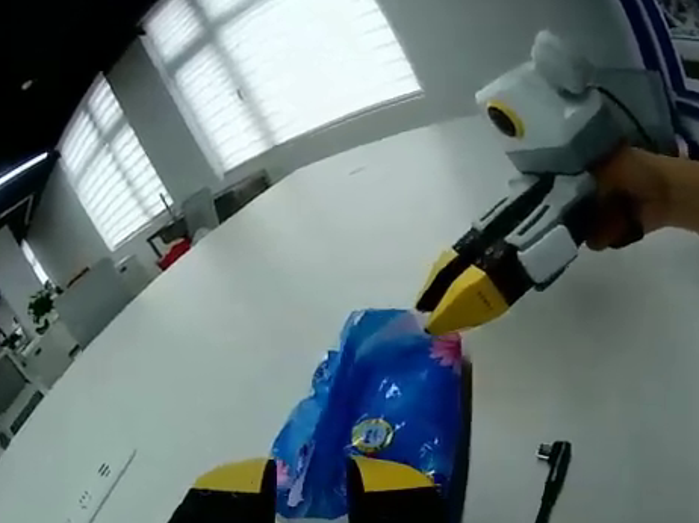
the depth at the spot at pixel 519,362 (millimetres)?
177 millimetres.
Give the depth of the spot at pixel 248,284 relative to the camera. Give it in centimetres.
47.4 centimetres.
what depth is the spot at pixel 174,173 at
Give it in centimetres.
259.2 centimetres.
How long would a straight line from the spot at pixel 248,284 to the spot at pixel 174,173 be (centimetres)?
271.2 centimetres.
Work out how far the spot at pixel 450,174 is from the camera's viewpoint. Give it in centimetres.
57.4 centimetres.
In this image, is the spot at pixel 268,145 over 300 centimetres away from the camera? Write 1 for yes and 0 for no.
0
